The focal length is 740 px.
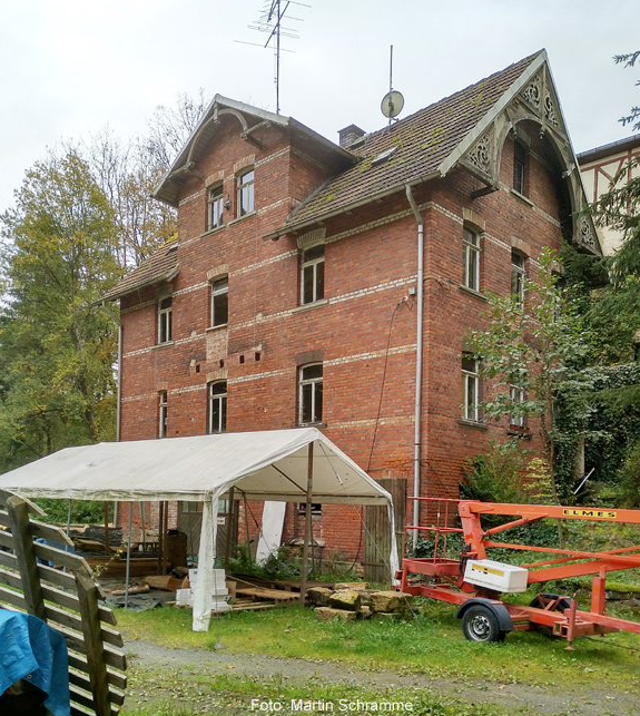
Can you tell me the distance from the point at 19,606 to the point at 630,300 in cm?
1238

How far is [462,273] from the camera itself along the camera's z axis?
16845 millimetres

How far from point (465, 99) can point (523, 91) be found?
61.0 inches

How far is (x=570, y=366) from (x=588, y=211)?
3.39 m

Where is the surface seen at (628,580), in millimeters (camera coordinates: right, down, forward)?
(5310, 3834, 12734)

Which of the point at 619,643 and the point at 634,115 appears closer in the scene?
the point at 619,643

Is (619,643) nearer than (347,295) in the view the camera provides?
Yes

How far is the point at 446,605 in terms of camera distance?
12.4m

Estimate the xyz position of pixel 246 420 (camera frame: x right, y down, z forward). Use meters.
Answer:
(-1.93, 1.64, 19.44)

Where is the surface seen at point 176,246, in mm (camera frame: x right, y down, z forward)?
(-4831, -3746, 24853)

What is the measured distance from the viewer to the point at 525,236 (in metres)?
19.3

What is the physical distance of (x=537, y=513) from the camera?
31.0 ft

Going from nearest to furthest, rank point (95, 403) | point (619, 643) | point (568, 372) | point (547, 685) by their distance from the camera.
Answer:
point (547, 685)
point (619, 643)
point (568, 372)
point (95, 403)

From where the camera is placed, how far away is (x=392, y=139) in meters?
20.0

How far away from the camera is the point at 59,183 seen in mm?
30299

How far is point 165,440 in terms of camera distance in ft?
49.9

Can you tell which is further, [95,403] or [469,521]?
[95,403]

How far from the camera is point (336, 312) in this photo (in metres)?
17.5

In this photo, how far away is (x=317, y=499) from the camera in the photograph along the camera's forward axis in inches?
576

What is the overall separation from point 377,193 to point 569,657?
34.3 ft

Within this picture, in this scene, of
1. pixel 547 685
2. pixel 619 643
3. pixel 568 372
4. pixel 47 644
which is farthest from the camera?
pixel 568 372

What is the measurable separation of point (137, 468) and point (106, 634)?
911cm

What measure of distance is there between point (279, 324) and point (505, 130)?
7180 mm
